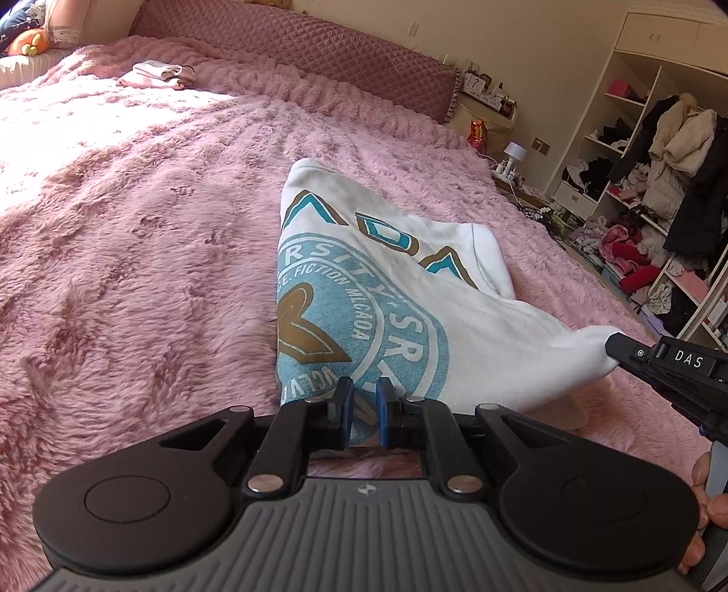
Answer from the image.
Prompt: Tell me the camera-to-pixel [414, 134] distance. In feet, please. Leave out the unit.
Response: 4.8

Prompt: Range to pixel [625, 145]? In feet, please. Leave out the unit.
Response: 6.1

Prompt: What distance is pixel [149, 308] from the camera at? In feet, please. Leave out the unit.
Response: 0.6

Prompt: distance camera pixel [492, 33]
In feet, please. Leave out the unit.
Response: 5.6

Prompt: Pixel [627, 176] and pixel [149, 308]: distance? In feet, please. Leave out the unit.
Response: 9.2

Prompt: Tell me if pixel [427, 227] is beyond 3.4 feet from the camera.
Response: nope

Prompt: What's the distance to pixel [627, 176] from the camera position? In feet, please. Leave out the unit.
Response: 6.0

